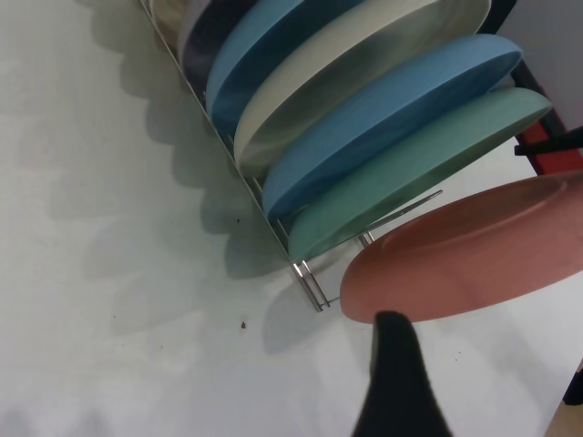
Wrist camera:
### Can the hand, opened 1 centimeter, get around the plate at pixel column 438, row 81?
nope

### Give the true size of the plate at pixel column 438, row 81 along its longest axis. (in centimetres)
Estimated 16.6 centimeters.

### What distance is the plate at pixel column 438, row 81 from the camera at? (in centimetres)
28.5 centimeters or so.

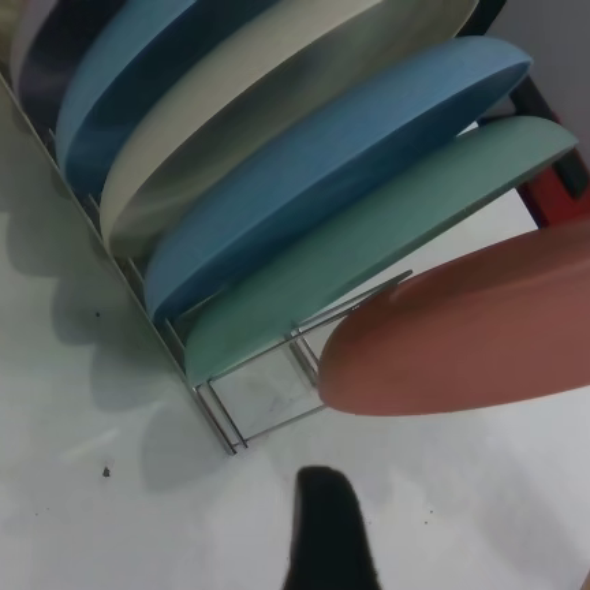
### What distance is the plate at pixel column 443, row 190 from the camera at? (in centimetres)
28.0 centimeters or so.

